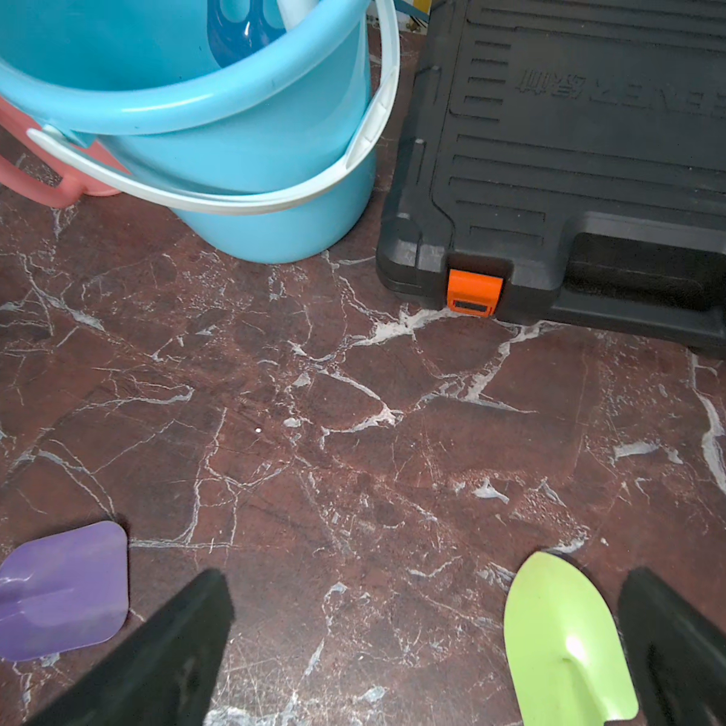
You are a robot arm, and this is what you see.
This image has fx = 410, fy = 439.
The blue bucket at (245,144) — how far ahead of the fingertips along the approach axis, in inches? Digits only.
6.8
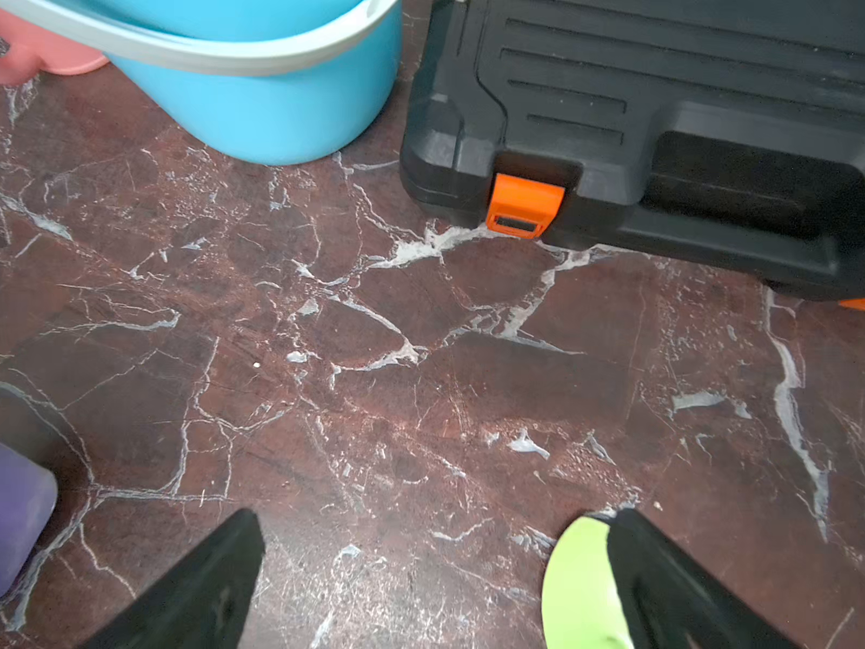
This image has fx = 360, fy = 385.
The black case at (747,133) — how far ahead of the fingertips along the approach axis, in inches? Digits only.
5.7
